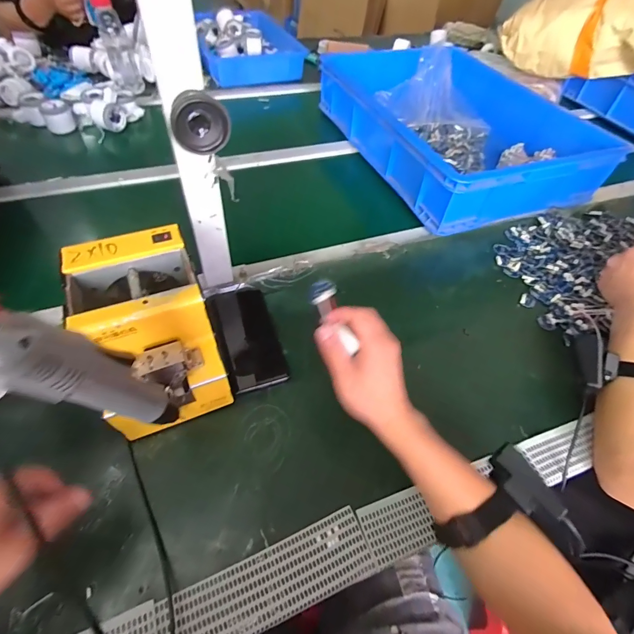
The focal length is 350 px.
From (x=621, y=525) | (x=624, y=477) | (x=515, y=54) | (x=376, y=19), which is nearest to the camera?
(x=624, y=477)

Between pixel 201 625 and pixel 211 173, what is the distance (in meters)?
0.45

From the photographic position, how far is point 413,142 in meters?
0.64

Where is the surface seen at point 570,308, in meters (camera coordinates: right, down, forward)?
(0.405, -0.013, 0.562)

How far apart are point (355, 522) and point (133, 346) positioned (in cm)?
29.4

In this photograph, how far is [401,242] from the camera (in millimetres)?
627

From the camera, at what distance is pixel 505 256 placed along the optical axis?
2.097 feet

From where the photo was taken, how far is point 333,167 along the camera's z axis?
32.05 inches

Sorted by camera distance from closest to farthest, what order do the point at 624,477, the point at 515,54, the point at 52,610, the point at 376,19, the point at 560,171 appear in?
the point at 52,610 → the point at 624,477 → the point at 560,171 → the point at 515,54 → the point at 376,19

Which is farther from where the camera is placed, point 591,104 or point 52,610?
point 591,104

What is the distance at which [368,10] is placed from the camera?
6.896 ft

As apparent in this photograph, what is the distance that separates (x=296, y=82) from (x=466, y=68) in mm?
478

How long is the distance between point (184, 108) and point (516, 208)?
0.63 m

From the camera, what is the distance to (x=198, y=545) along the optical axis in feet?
1.15

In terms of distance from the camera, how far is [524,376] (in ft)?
1.67

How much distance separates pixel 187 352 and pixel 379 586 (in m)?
0.42

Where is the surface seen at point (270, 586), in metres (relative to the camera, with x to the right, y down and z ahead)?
(-0.043, 0.253, 0.332)

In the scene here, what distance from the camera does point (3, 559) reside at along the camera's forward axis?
24.7 cm

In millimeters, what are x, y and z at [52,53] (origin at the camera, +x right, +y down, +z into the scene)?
(-793, -789, 1055)

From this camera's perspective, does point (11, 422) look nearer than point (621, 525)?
Yes

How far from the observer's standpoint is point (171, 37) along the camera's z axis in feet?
1.01

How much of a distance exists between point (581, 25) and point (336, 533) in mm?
1281

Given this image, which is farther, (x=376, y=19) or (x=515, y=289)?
(x=376, y=19)
